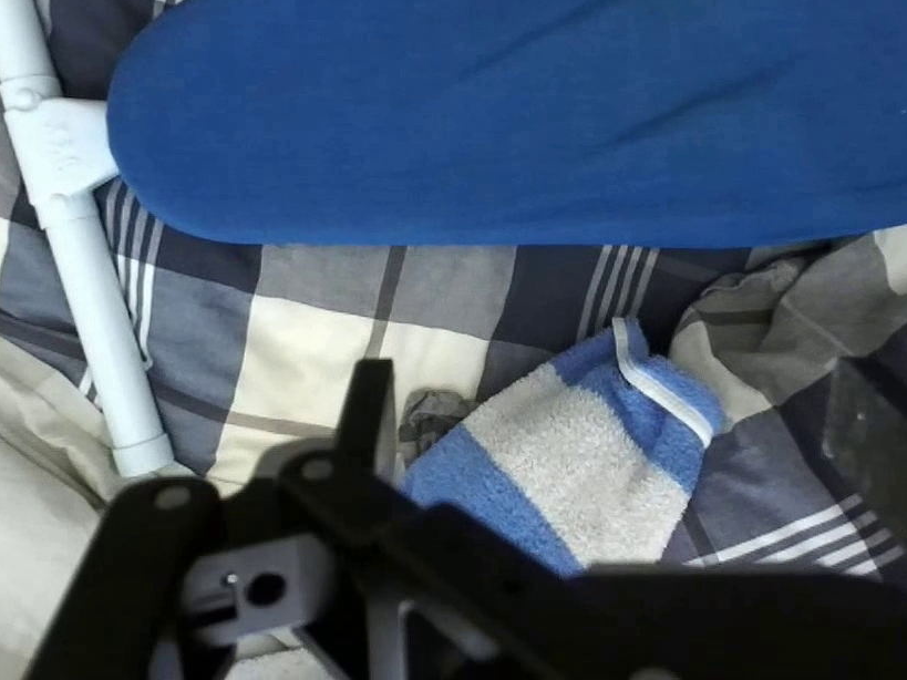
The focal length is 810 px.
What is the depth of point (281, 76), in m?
0.439
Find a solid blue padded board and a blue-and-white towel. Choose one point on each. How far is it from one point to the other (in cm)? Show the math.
Solid blue padded board: at (652, 63), depth ≈ 46.5 cm
Blue-and-white towel: at (569, 460), depth ≈ 44.9 cm
Difference across the image ≈ 22.9 cm
Depth difference = 46.5 - 44.9 = 1.6 cm
Distance = sqrt(difference across the image^2 + depth difference^2) = sqrt(22.9^2 + 1.6^2) = 23.0 cm
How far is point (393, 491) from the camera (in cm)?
11.0
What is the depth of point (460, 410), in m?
0.499
